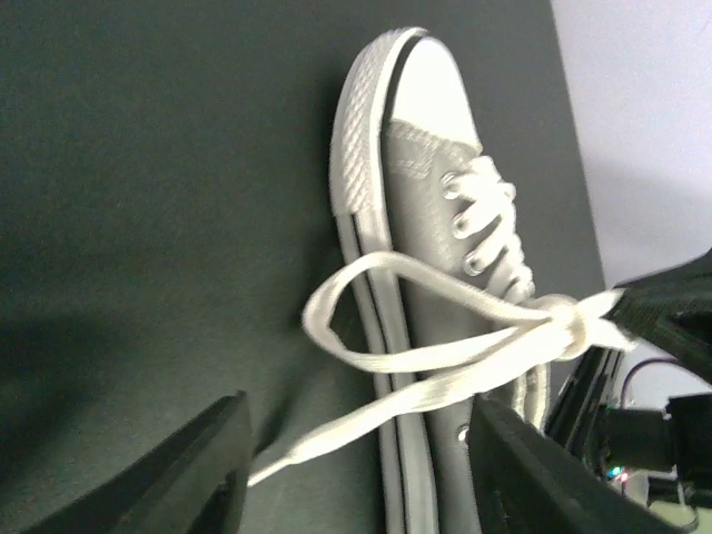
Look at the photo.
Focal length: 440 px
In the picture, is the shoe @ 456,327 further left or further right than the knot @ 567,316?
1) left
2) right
1) left
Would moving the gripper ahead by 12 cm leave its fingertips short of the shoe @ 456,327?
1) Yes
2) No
2) No
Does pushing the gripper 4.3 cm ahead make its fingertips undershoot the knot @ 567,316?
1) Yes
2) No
1) Yes
